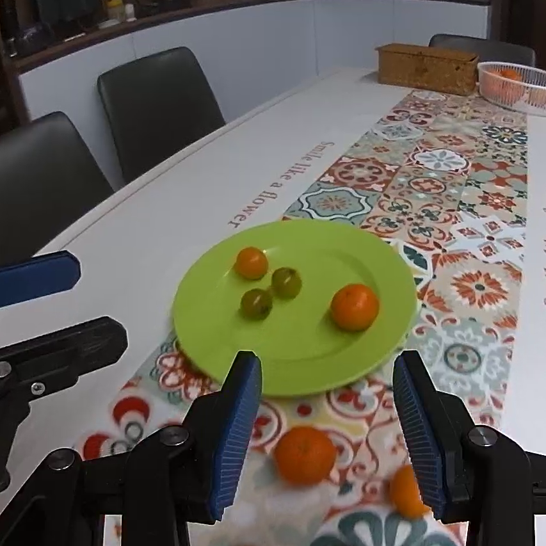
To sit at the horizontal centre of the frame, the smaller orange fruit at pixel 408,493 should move left.
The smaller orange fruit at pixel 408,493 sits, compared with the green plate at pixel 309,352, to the right in the photo.
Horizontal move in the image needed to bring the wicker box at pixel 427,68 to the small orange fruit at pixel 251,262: left.
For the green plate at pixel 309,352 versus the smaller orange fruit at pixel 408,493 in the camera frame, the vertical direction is up.
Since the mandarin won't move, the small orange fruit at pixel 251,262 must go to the right in the image to meet it.
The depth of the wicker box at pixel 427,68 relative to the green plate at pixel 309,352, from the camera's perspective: farther.
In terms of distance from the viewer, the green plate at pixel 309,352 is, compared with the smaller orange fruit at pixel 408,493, farther.
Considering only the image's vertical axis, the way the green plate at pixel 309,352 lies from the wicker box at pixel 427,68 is down.
